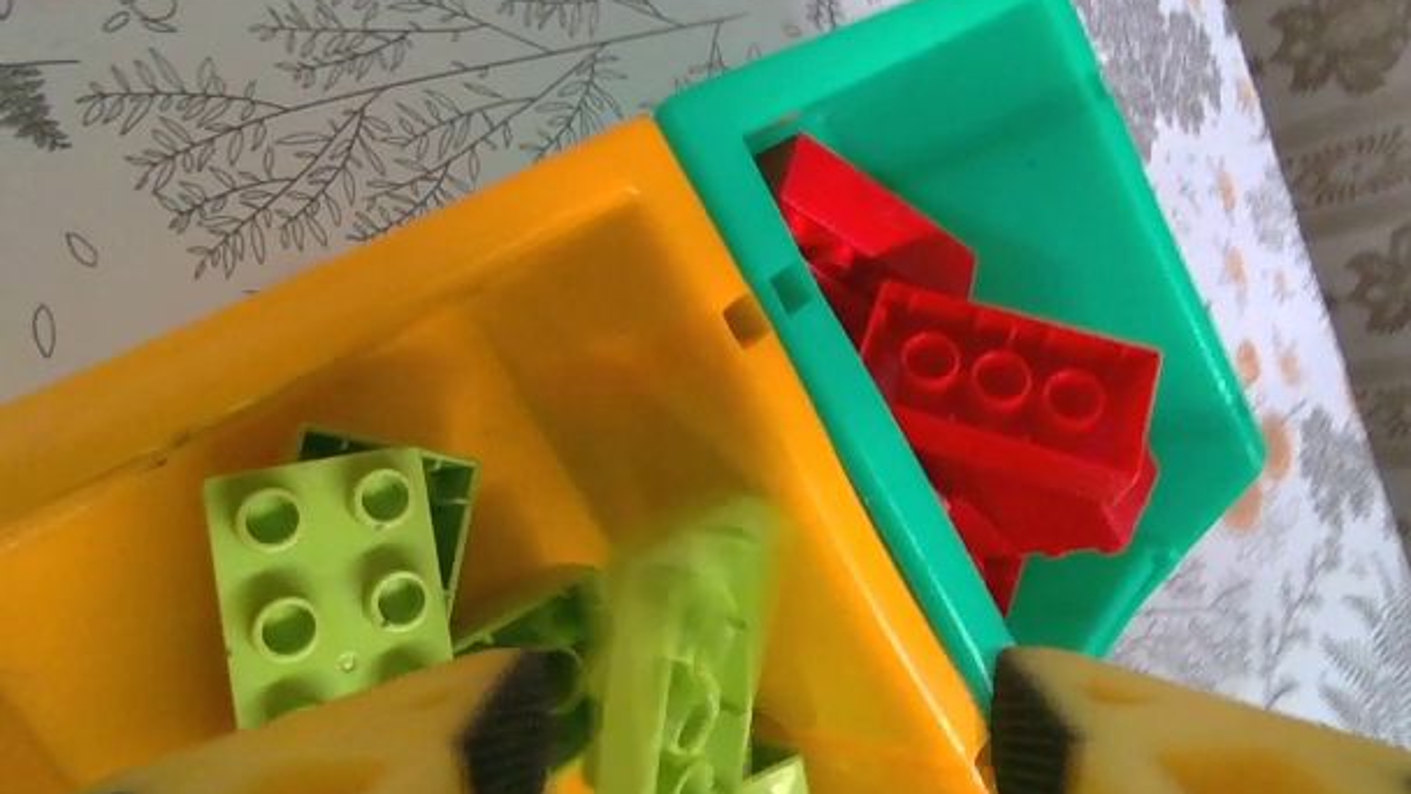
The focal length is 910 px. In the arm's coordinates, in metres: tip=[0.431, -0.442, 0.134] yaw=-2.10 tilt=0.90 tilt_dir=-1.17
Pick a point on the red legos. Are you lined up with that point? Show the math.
Red legos: at (1010, 384)
Where the gripper would land if lowered straight down: (463, 641)
Gap right in the image ≈ 0.104 m
Gap up in the image ≈ 0.052 m
Image right, in the arm's axes = (cos(yaw), sin(yaw)) = (cos(-2.10), sin(-2.10)) = (-0.505, -0.863)
Image up, in the arm's axes = (-sin(yaw), cos(yaw)) = (0.863, -0.505)
Move = gap right · image right + gap up · image up = 0.104 · (-0.505, -0.863) + 0.052 · (0.863, -0.505) = (-0.008, -0.116) m
Goal = tip + move = (0.431, -0.442) + (-0.008, -0.116) = (0.423, -0.558) m
Length of the move = √((-0.008)² + (-0.116)²) = 0.116 m
Lined up (within 0.02 m)? 0.116 ≥ 0.02, so no
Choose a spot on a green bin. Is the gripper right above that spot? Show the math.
Green bin: at (1091, 196)
Where the gripper would land if lowered straight down: (463, 641)
Gap right in the image ≈ 0.127 m
Gap up in the image ≈ 0.098 m
Image right, in the arm's axes = (cos(yaw), sin(yaw)) = (cos(-2.10), sin(-2.10)) = (-0.505, -0.863)
Image up, in the arm's axes = (-sin(yaw), cos(yaw)) = (0.863, -0.505)
Move = gap right · image right + gap up · image up = 0.127 · (-0.505, -0.863) + 0.098 · (0.863, -0.505) = (0.020, -0.159) m
Goal = tip + move = (0.431, -0.442) + (0.020, -0.159) = (0.451, -0.601) m
Length of the move = √(0.020² + (-0.159)²) = 0.160 m
Lined up (within 0.02 m)? 0.160 ≥ 0.02, so no
